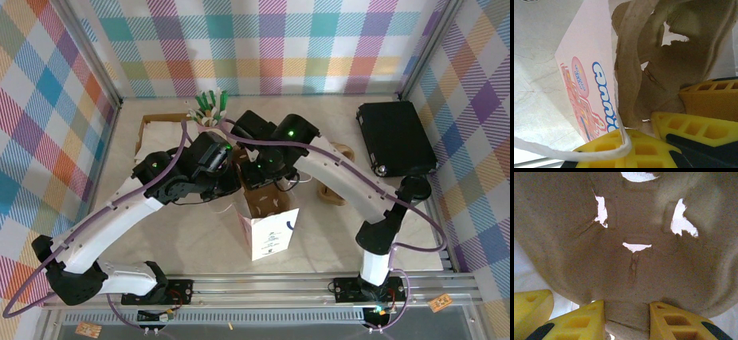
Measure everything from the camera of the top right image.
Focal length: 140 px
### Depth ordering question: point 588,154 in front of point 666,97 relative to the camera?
yes

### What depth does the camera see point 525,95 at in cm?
About 28 centimetres.

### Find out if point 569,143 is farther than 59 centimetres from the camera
no

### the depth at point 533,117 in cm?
Estimated at 29 centimetres.

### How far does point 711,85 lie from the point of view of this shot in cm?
Roughly 11 centimetres.

